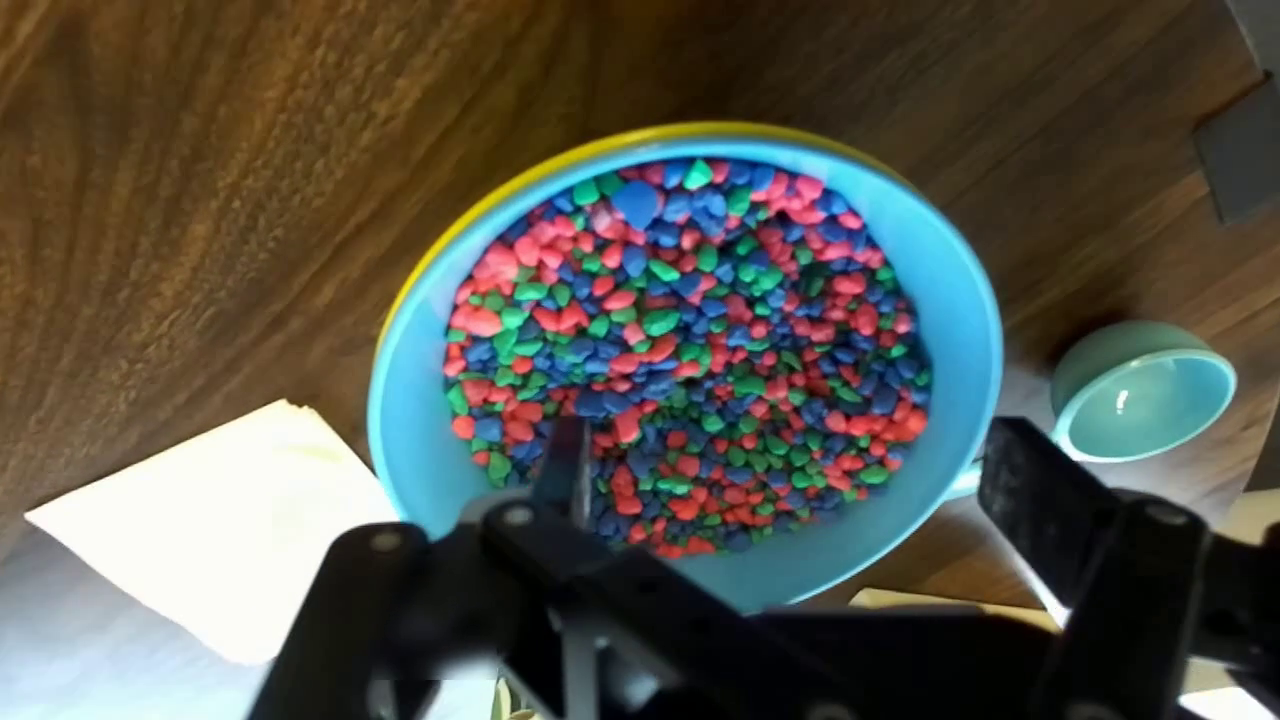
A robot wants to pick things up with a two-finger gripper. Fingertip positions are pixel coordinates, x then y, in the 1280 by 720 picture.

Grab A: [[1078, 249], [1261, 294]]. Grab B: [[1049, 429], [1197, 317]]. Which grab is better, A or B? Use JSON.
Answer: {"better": "B", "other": "slips"}

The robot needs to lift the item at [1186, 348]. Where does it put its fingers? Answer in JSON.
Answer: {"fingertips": [[1032, 428], [1201, 302]]}

